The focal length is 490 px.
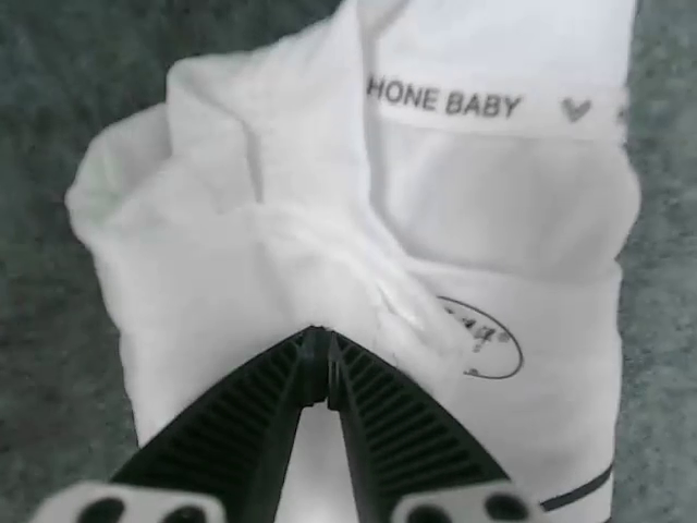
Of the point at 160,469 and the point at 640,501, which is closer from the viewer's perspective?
the point at 160,469

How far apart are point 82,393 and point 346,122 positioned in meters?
0.09

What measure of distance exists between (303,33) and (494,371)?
0.09 m

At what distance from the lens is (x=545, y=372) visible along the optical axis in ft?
0.40

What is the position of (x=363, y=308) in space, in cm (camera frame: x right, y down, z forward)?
(0.1, 1.1, 11.5)

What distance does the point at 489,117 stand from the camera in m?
0.10

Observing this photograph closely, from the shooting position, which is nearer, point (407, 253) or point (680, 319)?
point (407, 253)

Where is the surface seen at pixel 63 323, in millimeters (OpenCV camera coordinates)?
(-69, 14, 116)

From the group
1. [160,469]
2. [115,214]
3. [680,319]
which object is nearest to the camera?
[160,469]

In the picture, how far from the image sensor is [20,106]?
0.331 feet

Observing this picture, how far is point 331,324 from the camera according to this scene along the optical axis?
0.12 metres

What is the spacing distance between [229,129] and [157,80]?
0.062 feet

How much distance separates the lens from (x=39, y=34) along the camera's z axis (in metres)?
0.10

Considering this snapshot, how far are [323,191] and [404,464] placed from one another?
0.06 meters

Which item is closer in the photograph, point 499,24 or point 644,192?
point 499,24

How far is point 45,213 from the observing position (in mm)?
108

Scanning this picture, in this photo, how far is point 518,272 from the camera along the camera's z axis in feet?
0.38

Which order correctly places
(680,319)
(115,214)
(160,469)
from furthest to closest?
1. (680,319)
2. (115,214)
3. (160,469)

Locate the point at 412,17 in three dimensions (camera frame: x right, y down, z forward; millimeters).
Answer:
(11, -48, 98)

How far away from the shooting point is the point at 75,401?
4.83 inches

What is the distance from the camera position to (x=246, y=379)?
0.346 ft

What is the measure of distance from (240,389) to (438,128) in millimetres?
69
